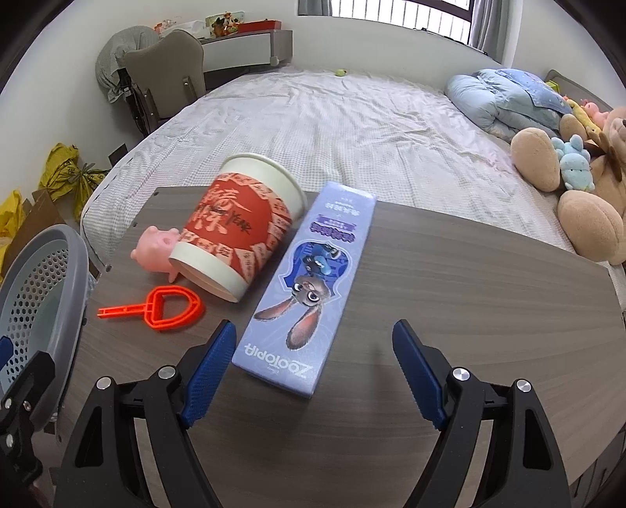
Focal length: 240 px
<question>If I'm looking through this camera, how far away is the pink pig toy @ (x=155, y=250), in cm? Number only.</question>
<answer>14.2</answer>
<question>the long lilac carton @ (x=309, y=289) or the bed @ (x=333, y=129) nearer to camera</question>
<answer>long lilac carton</answer>
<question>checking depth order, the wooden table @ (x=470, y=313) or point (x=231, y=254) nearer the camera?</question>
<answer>point (x=231, y=254)</answer>
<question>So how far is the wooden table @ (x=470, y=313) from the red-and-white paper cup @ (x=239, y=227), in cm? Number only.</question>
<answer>17.6</answer>
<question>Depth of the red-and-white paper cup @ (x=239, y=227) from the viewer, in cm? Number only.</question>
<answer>12.9</answer>
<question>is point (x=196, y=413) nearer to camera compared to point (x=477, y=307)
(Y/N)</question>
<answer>Y.</answer>
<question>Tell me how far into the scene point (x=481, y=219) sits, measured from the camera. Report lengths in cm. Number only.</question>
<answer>35.6</answer>
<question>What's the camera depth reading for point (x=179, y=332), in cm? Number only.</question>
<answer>14.5</answer>
